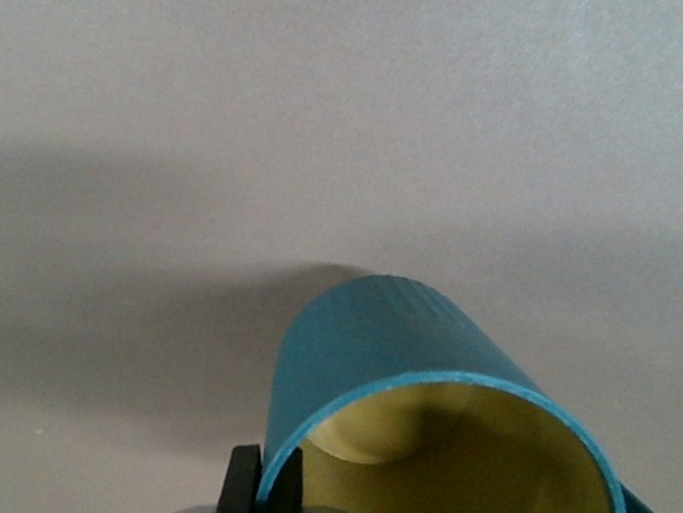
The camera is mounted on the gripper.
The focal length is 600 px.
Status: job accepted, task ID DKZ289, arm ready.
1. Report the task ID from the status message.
The task ID is DKZ289.
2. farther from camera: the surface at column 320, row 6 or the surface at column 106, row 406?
the surface at column 106, row 406
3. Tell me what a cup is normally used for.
A cup is normally used for holding drinks.
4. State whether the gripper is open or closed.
Partly open, around an object
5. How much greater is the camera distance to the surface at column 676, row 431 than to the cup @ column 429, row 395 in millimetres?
59 millimeters
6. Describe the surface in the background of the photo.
It is a plain, smooth, greyish surface with soft shadows on it.
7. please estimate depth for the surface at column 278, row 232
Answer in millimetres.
243 millimeters
